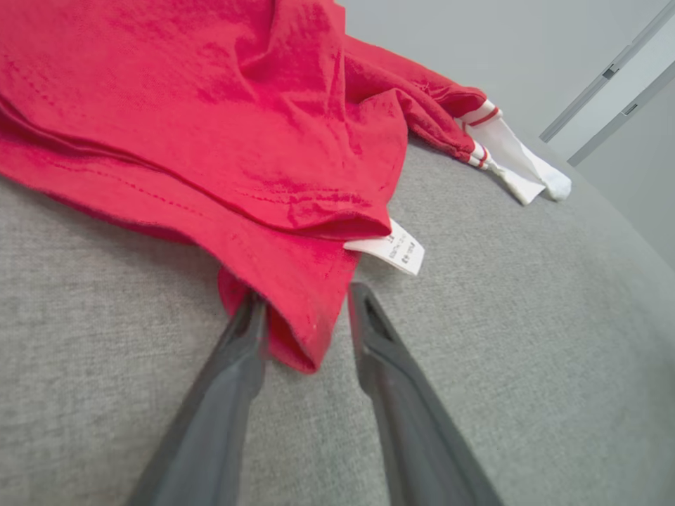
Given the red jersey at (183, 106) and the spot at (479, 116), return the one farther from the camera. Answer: spot at (479, 116)
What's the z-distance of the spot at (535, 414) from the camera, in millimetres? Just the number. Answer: 159
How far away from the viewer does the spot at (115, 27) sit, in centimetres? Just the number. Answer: 12.4
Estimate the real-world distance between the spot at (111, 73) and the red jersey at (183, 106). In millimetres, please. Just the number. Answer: 27
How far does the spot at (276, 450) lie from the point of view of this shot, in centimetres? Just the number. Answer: 9.4
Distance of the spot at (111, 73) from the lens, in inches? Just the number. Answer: 4.7
